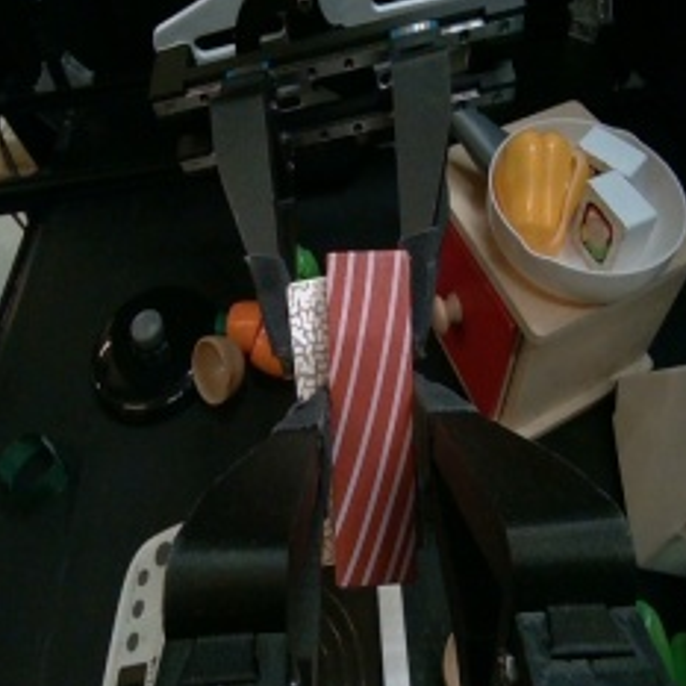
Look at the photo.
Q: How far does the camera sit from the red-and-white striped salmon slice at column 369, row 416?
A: around 0.128 meters
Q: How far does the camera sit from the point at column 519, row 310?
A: around 0.278 meters
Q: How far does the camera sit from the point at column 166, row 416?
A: around 0.411 meters
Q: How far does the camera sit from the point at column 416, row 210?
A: around 0.166 meters
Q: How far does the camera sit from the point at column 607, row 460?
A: around 0.352 meters
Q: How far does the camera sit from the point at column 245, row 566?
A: around 0.071 meters
